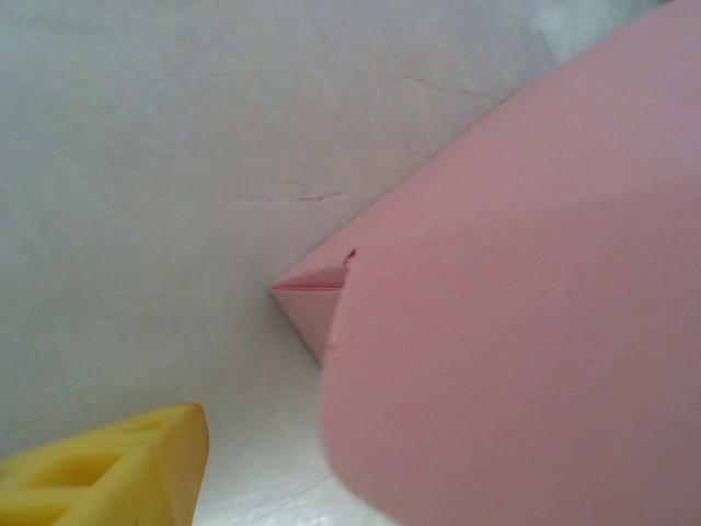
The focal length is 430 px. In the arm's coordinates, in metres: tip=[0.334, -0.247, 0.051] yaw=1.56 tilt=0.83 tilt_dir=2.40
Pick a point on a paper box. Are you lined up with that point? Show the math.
Paper box: pixel (515, 318)
Where the gripper would land if it went straight down: (283, 405)
Offset right in the picture: about 0.002 m
Offset up in the picture: about 0.023 m
Picture right, in the arm's axes = (cos(yaw), sin(yaw)) = (cos(1.56), sin(1.56)) = (0.011, 1.000)
Picture up, in the arm's axes = (-sin(yaw), cos(yaw)) = (-1.000, 0.011)
Move = offset right * picture right + offset up * picture up = 0.002 * (0.011, 1.000) + 0.023 * (-1.000, 0.011) = (-0.023, 0.002) m
Goal = tip + move = (0.334, -0.247) + (-0.023, 0.002) = (0.311, -0.245) m
Length of the move = sqrt((-0.023)^2 + 0.002^2) = 0.023 m
Lined up (within 0.02 m)? 0.023 >= 0.02, so no
